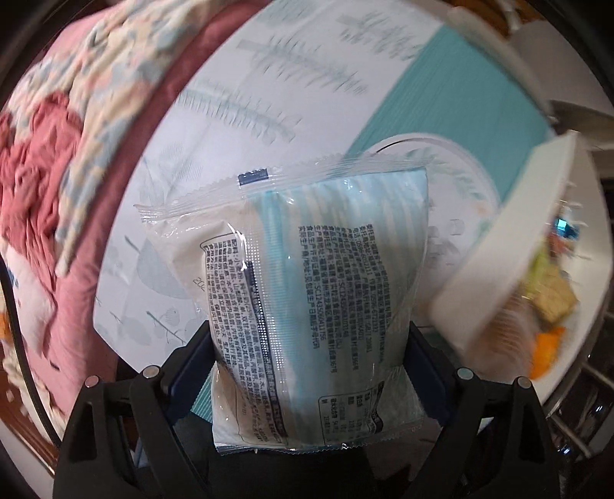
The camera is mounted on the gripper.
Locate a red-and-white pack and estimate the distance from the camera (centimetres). This image doesn't seem to have a red-and-white pack in it.
